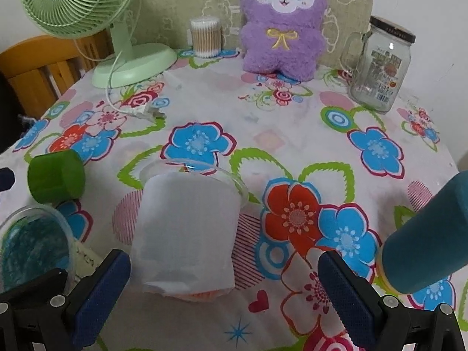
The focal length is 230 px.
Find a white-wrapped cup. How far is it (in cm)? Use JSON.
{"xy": [188, 234], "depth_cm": 11.6}
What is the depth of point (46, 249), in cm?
13.1
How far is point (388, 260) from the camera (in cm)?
13.7
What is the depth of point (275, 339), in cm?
12.9
